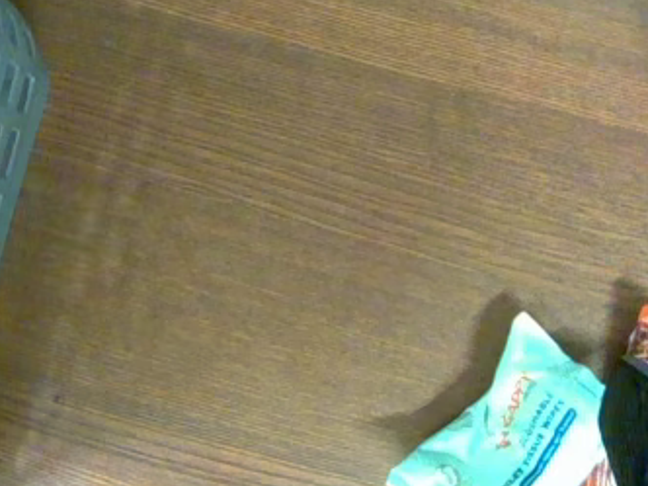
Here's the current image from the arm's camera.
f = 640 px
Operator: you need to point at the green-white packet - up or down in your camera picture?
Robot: down
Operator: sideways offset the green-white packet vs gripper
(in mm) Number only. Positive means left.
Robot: -112
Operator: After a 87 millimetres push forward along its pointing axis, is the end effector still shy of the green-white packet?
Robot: yes
